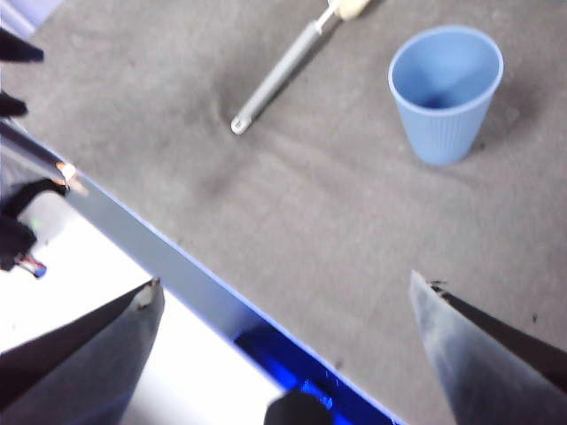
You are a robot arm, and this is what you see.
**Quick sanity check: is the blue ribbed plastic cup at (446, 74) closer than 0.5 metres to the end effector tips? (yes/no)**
yes

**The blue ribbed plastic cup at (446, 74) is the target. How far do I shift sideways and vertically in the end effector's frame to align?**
0.138 metres right, then 0.057 metres up

